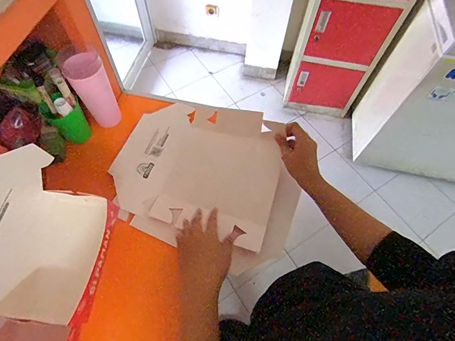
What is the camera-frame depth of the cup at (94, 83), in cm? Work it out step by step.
Opposite edges: (71, 54), (120, 122)
Actual size parallel to the image plane ≈ 18.2 cm
Size in the image = sqrt((120 - 71)^2 + (122 - 54)^2) = 84 px
Focal length ≈ 280 px
Distance = focal length * actual size / size in the image = 280 * 18.2 / 84 = 60.7 cm
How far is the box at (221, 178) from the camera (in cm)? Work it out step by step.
Opposite edges: (115, 189), (300, 189)
Actual size parallel to the image plane ≈ 39.9 cm
Size in the image = 300 - 115 = 185 px
Distance = focal length * actual size / size in the image = 280 * 39.9 / 185 = 60.4 cm
